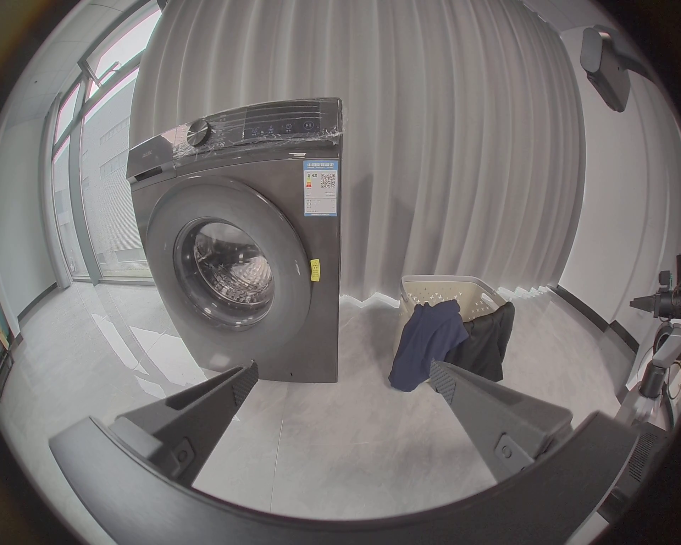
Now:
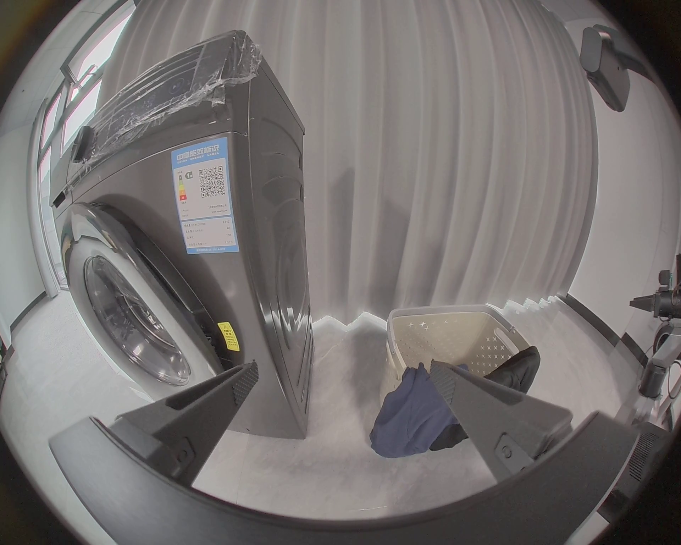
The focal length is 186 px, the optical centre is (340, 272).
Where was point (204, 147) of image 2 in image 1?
[325, 163]
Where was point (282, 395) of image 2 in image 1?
[335, 322]
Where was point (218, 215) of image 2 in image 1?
[329, 197]
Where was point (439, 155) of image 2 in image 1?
[437, 164]
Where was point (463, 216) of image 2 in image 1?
[457, 212]
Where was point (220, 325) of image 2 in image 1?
[312, 261]
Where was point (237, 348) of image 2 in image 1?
[318, 279]
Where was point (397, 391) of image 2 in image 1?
[410, 321]
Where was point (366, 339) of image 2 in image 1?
[379, 313]
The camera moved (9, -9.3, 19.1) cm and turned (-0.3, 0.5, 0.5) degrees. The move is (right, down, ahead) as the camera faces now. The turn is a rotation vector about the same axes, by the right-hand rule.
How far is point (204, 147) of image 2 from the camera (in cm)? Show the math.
Match in image 1: (325, 163)
Lens distortion: too large to triangulate
Estimated depth ≈ 12.3 cm
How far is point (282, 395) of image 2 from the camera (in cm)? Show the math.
Match in image 1: (335, 322)
Lens distortion: too large to triangulate
Estimated depth ≈ 29.0 cm
